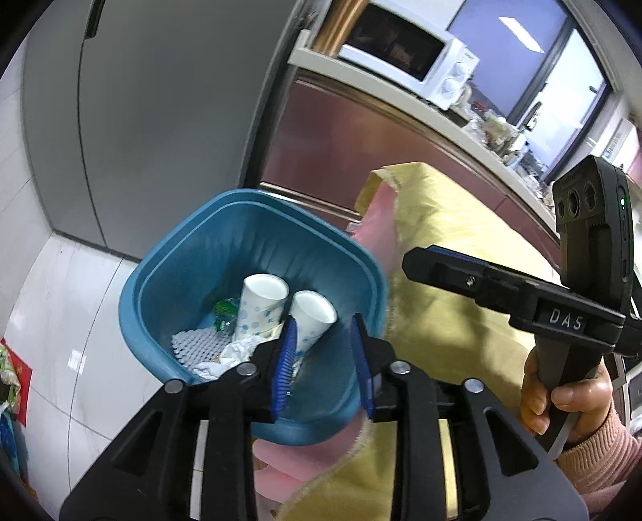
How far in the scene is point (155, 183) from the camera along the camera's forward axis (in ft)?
1.654

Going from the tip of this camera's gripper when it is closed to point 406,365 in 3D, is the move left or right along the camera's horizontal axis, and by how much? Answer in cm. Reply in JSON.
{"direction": "right", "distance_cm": 2.9}

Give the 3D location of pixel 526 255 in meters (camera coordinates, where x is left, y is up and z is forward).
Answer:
(-0.401, 0.008, 0.371)

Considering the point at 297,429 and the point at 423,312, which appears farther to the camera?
the point at 423,312

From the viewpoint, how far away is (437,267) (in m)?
0.114

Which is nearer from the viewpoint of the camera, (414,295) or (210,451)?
(210,451)

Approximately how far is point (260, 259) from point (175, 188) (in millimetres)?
414

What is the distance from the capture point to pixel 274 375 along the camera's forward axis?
0.078 m

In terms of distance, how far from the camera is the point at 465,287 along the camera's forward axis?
10.4 centimetres

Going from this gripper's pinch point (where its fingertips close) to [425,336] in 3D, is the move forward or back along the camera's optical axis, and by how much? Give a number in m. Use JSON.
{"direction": "forward", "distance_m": 0.022}

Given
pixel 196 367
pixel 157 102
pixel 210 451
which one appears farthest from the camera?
pixel 157 102

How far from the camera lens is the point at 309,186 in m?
0.651

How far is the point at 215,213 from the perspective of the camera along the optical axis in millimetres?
216

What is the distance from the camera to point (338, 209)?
70.2 centimetres

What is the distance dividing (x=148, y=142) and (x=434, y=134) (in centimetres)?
69.6

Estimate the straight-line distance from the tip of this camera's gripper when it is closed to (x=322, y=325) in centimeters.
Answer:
13.5

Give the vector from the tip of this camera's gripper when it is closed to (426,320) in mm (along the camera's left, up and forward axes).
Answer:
(-72, -8, 30)

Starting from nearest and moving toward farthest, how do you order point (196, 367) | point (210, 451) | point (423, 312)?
point (210, 451) < point (423, 312) < point (196, 367)

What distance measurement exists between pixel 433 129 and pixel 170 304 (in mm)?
642

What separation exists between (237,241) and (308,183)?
41.5cm

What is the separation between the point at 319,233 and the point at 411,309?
123mm

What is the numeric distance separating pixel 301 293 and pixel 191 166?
16.92 inches

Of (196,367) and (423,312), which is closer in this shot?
(423,312)

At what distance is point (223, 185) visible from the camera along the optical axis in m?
0.531

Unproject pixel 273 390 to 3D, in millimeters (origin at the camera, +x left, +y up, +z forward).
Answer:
(17, -43, 72)

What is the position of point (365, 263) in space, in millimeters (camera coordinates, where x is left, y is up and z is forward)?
(-42, -4, 253)

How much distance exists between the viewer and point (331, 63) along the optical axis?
1.306 ft
